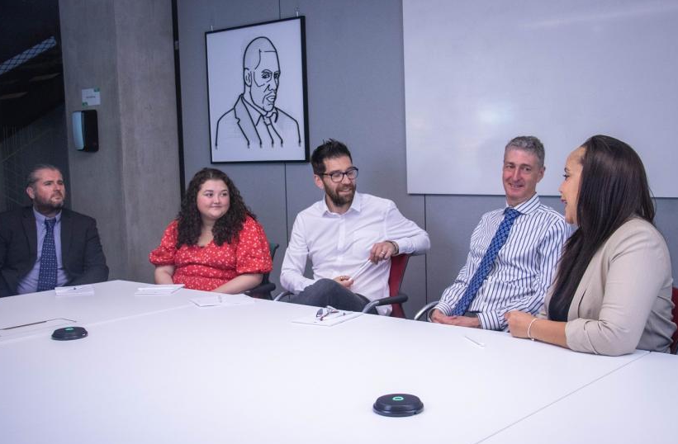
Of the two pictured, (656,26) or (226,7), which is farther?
(226,7)

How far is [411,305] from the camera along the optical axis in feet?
15.2

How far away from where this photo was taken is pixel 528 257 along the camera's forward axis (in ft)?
10.1

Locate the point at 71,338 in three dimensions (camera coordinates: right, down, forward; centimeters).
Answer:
(-93, 41, 236)

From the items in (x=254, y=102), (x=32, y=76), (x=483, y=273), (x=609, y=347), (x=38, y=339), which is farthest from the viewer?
(x=32, y=76)

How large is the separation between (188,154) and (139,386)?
4.19 metres

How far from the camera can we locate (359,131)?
4.70 meters

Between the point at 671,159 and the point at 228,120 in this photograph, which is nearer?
the point at 671,159

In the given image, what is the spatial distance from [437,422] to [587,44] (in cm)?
289

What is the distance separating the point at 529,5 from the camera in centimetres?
389

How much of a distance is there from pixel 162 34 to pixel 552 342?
4.70 meters

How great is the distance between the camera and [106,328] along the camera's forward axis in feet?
8.22

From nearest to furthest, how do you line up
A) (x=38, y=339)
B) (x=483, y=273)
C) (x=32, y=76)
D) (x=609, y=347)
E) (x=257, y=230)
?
(x=609, y=347), (x=38, y=339), (x=483, y=273), (x=257, y=230), (x=32, y=76)

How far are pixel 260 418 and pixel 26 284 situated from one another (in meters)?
3.25

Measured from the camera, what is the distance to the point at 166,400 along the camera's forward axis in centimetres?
168

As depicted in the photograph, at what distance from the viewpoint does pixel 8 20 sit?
666 cm

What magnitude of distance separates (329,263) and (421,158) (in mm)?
1026

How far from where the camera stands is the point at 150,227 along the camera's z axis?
5765 millimetres

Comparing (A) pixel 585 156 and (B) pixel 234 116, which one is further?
(B) pixel 234 116

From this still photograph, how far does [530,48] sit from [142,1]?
131 inches

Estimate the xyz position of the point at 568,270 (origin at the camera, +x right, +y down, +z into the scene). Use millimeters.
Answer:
(742, 156, 2198)

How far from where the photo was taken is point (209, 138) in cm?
561

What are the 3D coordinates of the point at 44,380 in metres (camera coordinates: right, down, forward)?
(-0.82, 0.44, 1.89)
